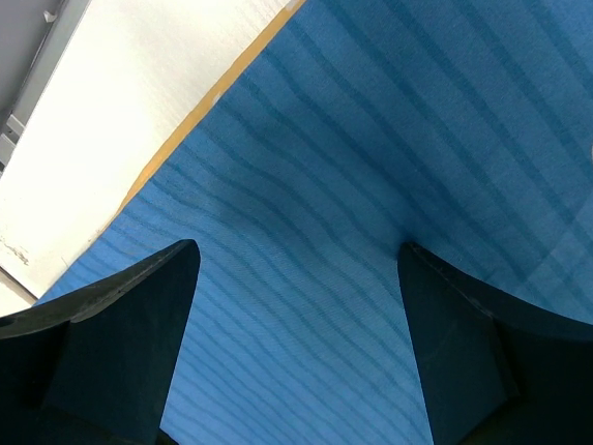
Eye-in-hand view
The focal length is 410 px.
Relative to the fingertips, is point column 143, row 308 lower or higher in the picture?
Lower.
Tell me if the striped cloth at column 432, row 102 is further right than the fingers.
Yep.
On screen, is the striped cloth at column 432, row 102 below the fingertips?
Nope.
